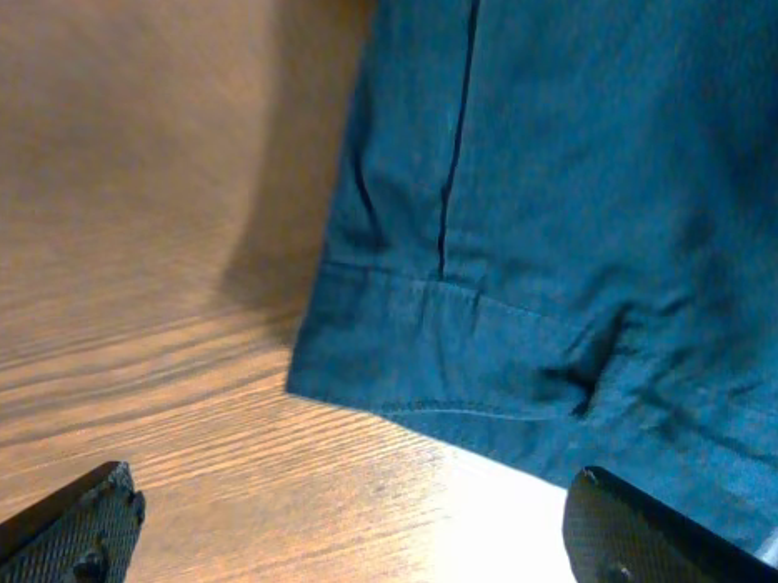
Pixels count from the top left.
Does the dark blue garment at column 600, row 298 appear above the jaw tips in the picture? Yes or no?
Yes.
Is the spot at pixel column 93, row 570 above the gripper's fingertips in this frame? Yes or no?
No.
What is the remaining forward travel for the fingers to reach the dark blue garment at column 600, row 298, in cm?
~9.9 cm.
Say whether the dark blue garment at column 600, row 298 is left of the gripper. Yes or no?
No.
